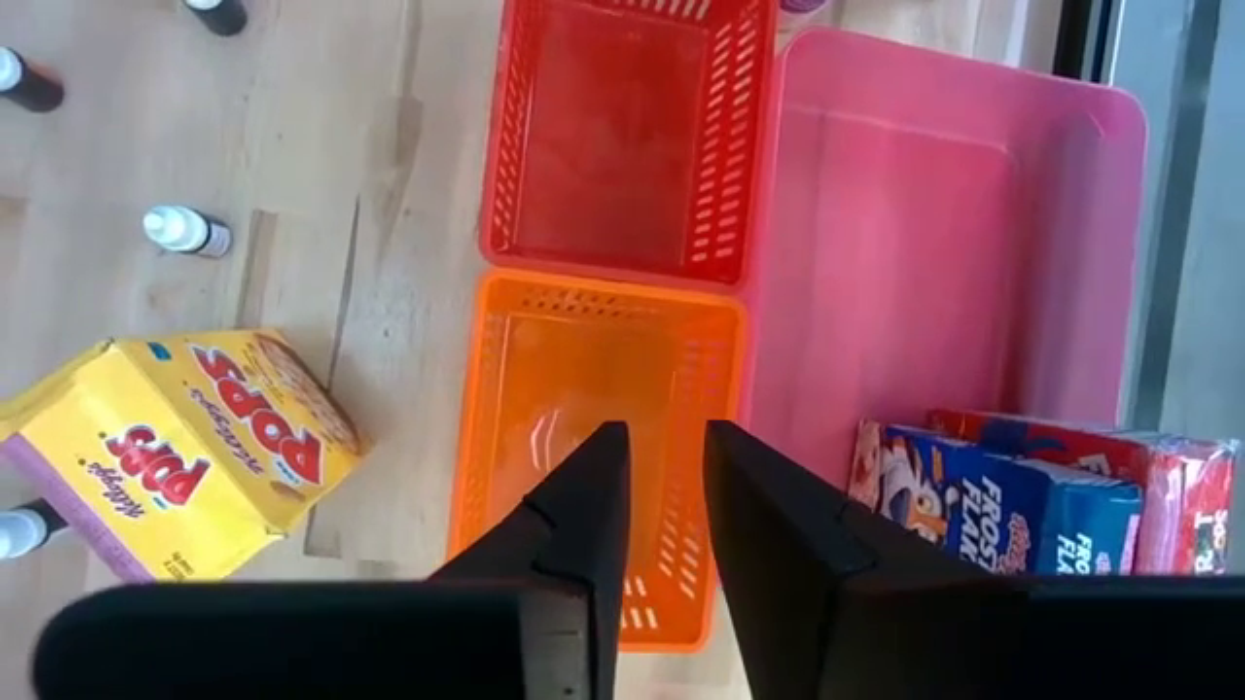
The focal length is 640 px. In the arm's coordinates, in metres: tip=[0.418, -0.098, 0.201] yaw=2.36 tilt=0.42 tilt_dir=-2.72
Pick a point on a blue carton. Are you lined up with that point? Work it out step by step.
Blue carton: at (1026, 516)
Going straight down, the gripper lands at: (577, 398)
Error right in the picture ≈ 0.155 m
Error up in the picture ≈ -0.039 m
Picture right, in the arm's axes = (cos(yaw), sin(yaw)) = (cos(2.36), sin(2.36)) = (-0.710, 0.704)
Picture up, in the arm's axes = (-sin(yaw), cos(yaw)) = (-0.704, -0.710)
Move = error right × picture right + error up × picture up = 0.155 × (-0.710, 0.704) + (-0.039) × (-0.704, -0.710) = (-0.083, 0.137) m
Goal = tip + move = (0.418, -0.098) + (-0.083, 0.137) = (0.335, 0.039) m
Length of the move = √((-0.083)² + 0.137²) = 0.160 m
Lined up (within 0.02 m)? 0.160 ≥ 0.02, so no
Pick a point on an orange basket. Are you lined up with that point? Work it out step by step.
Orange basket: at (594, 350)
Going straight down, the gripper lands at: (577, 398)
Error right in the picture ≈ 0.009 m
Error up in the picture ≈ 0.024 m
Picture right, in the arm's axes = (cos(yaw), sin(yaw)) = (cos(2.36), sin(2.36)) = (-0.710, 0.704)
Picture up, in the arm's axes = (-sin(yaw), cos(yaw)) = (-0.704, -0.710)
Move = error right × picture right + error up × picture up = 0.009 × (-0.710, 0.704) + 0.024 × (-0.704, -0.710) = (-0.023, -0.011) m
Goal = tip + move = (0.418, -0.098) + (-0.023, -0.011) = (0.395, -0.109) m
Length of the move = √((-0.023)² + (-0.011)²) = 0.025 m
Lined up (within 0.02 m)? 0.025 ≥ 0.02, so no
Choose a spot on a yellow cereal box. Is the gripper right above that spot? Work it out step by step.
Yellow cereal box: at (183, 440)
Going straight down, the gripper lands at: (577, 398)
Error right in the picture ≈ -0.120 m
Error up in the picture ≈ -0.004 m
Picture right, in the arm's axes = (cos(yaw), sin(yaw)) = (cos(2.36), sin(2.36)) = (-0.710, 0.704)
Picture up, in the arm's axes = (-sin(yaw), cos(yaw)) = (-0.704, -0.710)
Move = error right × picture right + error up × picture up = -0.120 × (-0.710, 0.704) + (-0.004) × (-0.704, -0.710) = (0.088, -0.082) m
Goal = tip + move = (0.418, -0.098) + (0.088, -0.082) = (0.506, -0.180) m
Length of the move = √(0.088² + (-0.082)²) = 0.120 m
Lined up (within 0.02 m)? 0.120 ≥ 0.02, so no
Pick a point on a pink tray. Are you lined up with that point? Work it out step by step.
Pink tray: at (940, 290)
Going straight down, the gripper lands at: (577, 398)
Error right in the picture ≈ 0.201 m
Error up in the picture ≈ 0.059 m
Picture right, in the arm's axes = (cos(yaw), sin(yaw)) = (cos(2.36), sin(2.36)) = (-0.710, 0.704)
Picture up, in the arm's axes = (-sin(yaw), cos(yaw)) = (-0.704, -0.710)
Move = error right × picture right + error up × picture up = 0.201 × (-0.710, 0.704) + 0.059 × (-0.704, -0.710) = (-0.184, 0.100) m
Goal = tip + move = (0.418, -0.098) + (-0.184, 0.100) = (0.234, 0.002) m
Length of the move = √((-0.184)² + 0.100²) = 0.209 m
Lined up (within 0.02 m)? 0.209 ≥ 0.02, so no
